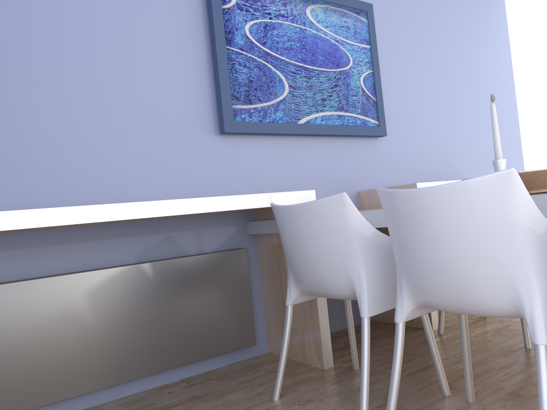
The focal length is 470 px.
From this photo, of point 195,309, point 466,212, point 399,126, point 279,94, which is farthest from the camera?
point 399,126

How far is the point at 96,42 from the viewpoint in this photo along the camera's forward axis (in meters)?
2.18

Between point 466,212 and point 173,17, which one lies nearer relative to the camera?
point 466,212

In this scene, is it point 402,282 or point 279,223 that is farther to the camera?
point 279,223

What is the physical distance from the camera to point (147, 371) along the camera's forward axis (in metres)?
2.11

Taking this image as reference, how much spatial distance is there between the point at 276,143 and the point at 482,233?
1.68 m

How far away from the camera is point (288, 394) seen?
6.38 feet

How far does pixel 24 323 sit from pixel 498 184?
174 centimetres

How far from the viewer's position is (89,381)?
197 cm

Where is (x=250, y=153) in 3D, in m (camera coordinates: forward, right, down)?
(2.62, -0.13, -0.28)

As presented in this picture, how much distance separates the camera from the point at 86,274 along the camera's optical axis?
1993 mm

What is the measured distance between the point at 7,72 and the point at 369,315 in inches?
68.1

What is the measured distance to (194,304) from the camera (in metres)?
2.27

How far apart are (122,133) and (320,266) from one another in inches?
45.4

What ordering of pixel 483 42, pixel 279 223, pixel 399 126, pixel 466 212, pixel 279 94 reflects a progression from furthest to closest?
pixel 483 42, pixel 399 126, pixel 279 94, pixel 279 223, pixel 466 212

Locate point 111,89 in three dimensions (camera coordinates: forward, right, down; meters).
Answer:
(2.20, -0.75, -0.53)

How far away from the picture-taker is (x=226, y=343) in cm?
235

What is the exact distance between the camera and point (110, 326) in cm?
203

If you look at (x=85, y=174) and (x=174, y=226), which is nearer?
(x=85, y=174)

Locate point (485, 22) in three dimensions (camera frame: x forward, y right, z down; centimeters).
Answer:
(416, 186, -161)

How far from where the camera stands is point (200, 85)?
2.47 metres

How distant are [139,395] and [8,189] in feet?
3.45

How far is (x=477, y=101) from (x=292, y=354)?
279cm
